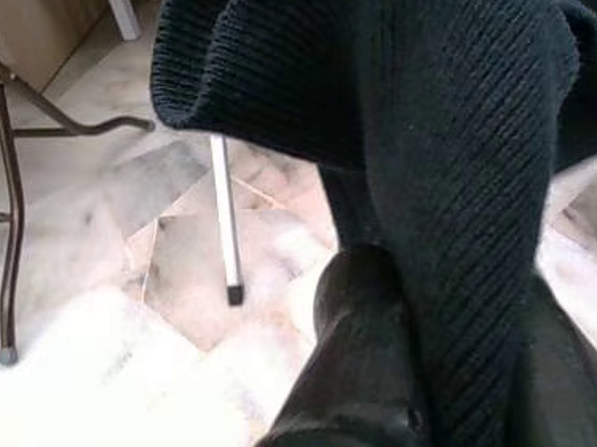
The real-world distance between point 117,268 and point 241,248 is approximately 22.5 cm.
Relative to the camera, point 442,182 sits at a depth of 6.1 cm.
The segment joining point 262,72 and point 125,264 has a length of 113.0 cm.
